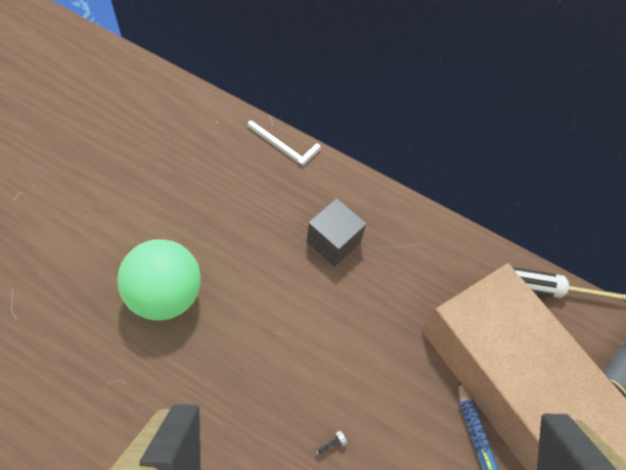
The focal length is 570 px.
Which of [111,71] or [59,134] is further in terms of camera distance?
[111,71]

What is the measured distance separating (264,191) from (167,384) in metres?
0.162

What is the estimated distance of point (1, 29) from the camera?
1.688 feet

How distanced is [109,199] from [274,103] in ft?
2.248

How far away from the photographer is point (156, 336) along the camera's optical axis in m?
0.389

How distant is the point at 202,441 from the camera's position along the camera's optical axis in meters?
0.359

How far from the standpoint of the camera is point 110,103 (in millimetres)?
483

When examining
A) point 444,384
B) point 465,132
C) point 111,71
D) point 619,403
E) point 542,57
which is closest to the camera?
point 619,403

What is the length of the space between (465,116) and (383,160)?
0.212m

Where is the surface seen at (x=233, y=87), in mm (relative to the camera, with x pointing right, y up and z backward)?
(-155, 286, -1114)

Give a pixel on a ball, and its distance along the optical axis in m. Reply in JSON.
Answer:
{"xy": [158, 279], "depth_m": 0.355}

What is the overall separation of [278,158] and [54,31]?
0.243 m

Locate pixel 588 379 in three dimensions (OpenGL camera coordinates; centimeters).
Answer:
(16.9, -8.8, -35.1)

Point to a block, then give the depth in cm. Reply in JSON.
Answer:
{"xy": [335, 232], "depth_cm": 40.3}

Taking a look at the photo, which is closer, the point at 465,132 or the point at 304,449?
the point at 304,449

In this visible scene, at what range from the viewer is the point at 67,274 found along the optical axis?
0.406 m

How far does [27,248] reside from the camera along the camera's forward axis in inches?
16.30

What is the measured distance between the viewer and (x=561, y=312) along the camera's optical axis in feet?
1.369

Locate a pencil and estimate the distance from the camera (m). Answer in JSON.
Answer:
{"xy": [476, 430], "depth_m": 0.364}

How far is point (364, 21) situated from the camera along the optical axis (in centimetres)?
81.7

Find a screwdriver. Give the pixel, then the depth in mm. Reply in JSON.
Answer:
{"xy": [557, 285], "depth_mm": 409}

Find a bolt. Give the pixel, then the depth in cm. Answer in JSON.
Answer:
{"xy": [333, 443], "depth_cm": 35.7}

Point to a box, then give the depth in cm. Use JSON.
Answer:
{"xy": [522, 364], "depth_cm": 35.3}
